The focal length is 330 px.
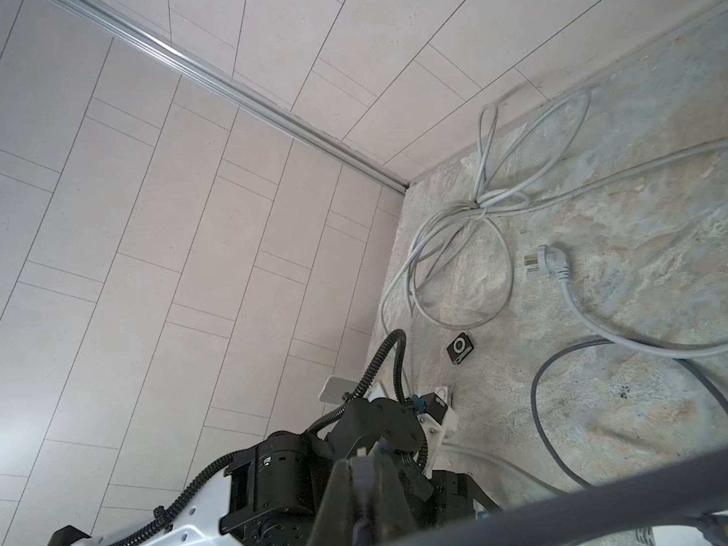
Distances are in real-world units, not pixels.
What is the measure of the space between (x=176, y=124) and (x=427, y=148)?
0.53 meters

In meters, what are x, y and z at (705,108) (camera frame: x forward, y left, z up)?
(0.348, -0.345, 0.155)

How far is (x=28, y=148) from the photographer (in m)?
0.58

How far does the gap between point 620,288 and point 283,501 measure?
0.39 metres

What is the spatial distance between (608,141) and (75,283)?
87.3 cm

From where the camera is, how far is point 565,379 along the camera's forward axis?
0.38 meters

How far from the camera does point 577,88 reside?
19.38 inches

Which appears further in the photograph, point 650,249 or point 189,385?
point 189,385

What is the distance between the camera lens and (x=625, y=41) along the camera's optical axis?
0.43 meters

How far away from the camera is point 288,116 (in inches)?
29.86

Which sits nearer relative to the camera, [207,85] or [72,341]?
[72,341]

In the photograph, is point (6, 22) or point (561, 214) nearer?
point (561, 214)

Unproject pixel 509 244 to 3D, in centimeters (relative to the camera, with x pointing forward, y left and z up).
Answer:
(51.2, -22.2, 3.8)

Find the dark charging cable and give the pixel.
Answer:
(616, 488)

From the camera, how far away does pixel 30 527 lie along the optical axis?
548 mm

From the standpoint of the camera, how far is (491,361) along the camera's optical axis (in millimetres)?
472

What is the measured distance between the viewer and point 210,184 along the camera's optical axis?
2.312ft

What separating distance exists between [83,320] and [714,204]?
0.90 metres
